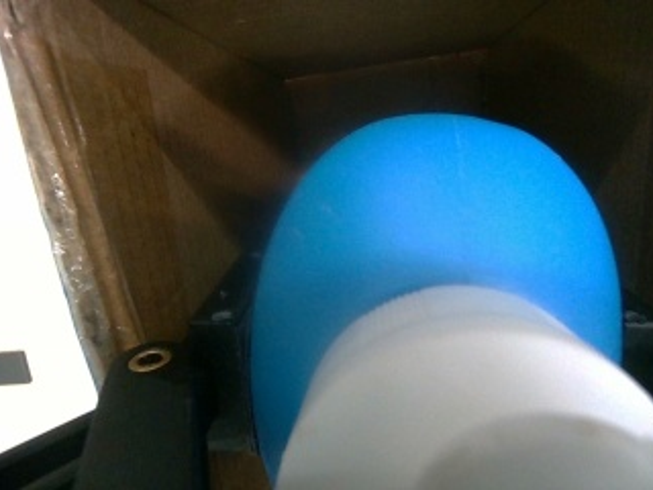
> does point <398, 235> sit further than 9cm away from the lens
No.
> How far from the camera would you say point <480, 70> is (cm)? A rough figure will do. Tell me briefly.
Looks like 19cm.
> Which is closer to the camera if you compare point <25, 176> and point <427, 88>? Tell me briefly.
It looks like point <427, 88> is nearer.
